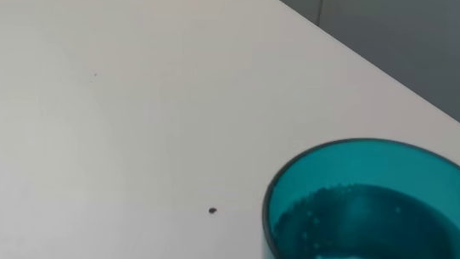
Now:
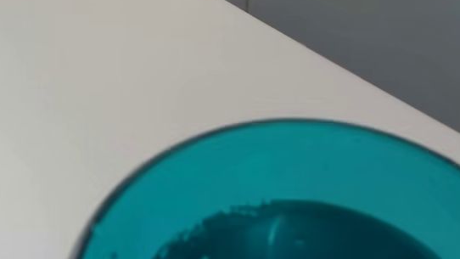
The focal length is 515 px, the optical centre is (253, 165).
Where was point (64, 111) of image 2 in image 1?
[191, 110]
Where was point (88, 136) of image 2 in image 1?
[209, 129]
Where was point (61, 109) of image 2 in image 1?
[189, 108]
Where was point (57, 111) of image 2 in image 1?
[186, 109]
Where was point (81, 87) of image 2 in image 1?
[202, 92]
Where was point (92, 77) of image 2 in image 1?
[209, 84]
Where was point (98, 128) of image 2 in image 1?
[216, 124]
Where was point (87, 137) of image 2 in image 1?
[209, 130]
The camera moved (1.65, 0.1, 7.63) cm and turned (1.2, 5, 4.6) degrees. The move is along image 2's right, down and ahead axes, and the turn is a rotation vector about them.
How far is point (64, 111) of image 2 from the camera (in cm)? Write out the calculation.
Match in image 1: (191, 110)
Lens distortion: small
With the camera's turn undone = (191, 110) rotated by (-1.2, -5, -4.6) degrees = (141, 127)
Shift in x = 141 − 64 = 77 px
Pixels from centre = 141 − 253 = -112 px
Depth = (focal length × move right − pixels from centre × move ahead) / shift = (515 × 1.65 − (-112) × 7.63) / 77 = (849.75 − (-854.56)) / 77 = 1704.31 / 77 = 22.1 cm
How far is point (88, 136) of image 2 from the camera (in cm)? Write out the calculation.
Match in image 1: (209, 129)
Lens distortion: small
With the camera's turn undone = (209, 129) rotated by (-1.2, -5, -4.6) degrees = (161, 145)
Shift in x = 161 − 88 = 73 px
Pixels from centre = 161 − 253 = -92 px
Depth = (focal length × move right − pixels from centre × move ahead) / shift = (515 × 1.65 − (-92) × 7.63) / 73 = (849.75 − (-701.96)) / 73 = 1551.71 / 73 = 21.3 cm
